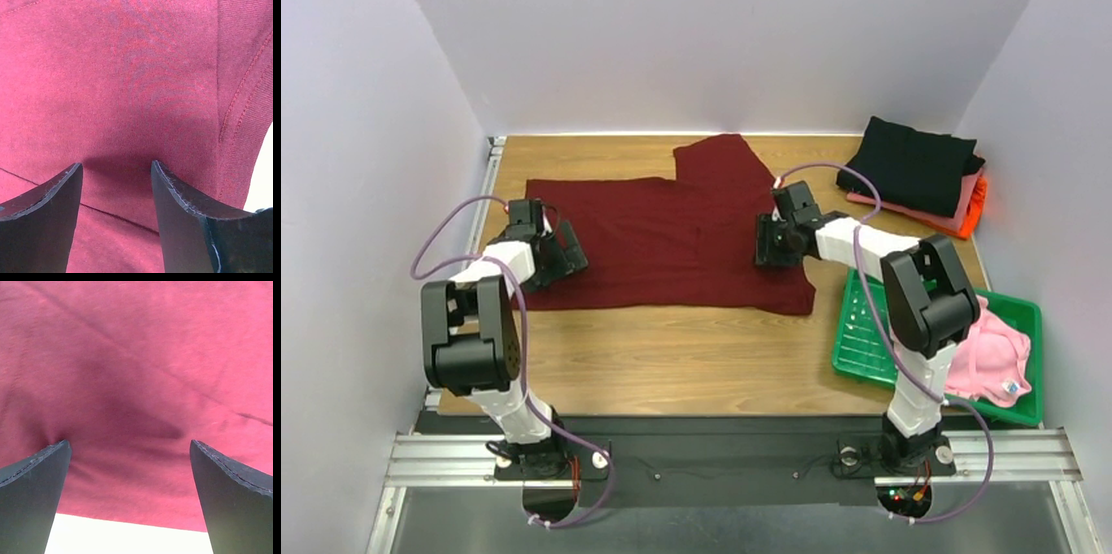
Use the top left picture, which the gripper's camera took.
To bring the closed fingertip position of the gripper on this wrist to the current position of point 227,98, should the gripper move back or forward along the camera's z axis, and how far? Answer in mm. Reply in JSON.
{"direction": "back", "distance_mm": 21}

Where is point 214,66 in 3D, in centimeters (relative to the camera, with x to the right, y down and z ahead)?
(4.3, -3.8, 12.6)

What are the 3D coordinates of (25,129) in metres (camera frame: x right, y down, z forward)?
(-0.080, -0.005, 0.158)

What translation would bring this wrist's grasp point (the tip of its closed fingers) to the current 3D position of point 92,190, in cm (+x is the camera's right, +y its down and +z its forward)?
(-2.0, 2.0, 1.5)

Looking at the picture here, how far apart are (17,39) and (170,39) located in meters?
0.099

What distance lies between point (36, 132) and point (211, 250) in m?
0.138

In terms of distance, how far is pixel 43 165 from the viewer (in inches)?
6.37

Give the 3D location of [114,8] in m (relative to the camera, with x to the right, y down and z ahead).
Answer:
(-0.013, -0.072, 0.126)

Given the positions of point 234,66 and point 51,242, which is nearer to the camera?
point 51,242

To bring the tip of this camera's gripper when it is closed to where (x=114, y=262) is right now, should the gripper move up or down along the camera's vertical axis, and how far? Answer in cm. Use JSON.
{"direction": "down", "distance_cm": 8.2}

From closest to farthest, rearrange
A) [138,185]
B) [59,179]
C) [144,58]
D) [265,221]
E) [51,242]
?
[265,221], [51,242], [59,179], [144,58], [138,185]

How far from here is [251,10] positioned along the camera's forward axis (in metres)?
0.115

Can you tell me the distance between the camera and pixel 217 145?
0.441 ft

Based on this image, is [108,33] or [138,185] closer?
[108,33]

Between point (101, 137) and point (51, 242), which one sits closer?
point (51, 242)

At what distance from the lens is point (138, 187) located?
0.514 ft

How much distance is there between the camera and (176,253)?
0.269ft

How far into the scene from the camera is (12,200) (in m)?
0.083

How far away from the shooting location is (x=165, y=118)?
0.136 m

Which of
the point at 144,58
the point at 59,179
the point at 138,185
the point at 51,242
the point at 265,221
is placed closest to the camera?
the point at 265,221

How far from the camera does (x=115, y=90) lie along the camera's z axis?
138mm

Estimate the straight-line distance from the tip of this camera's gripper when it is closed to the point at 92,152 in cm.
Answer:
1.9

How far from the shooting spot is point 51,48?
140 mm

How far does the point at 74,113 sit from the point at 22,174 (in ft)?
0.226

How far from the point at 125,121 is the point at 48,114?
0.177 feet

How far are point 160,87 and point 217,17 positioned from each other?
0.150ft

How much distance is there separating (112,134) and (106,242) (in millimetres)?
89
